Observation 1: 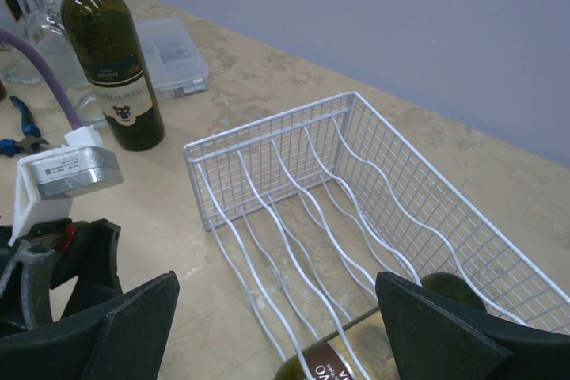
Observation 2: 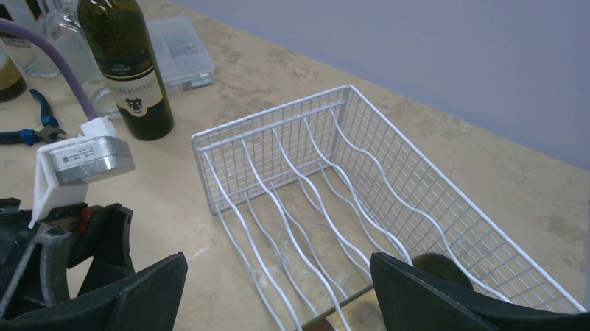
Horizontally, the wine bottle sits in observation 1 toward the left.
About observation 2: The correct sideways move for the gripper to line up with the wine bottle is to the left.
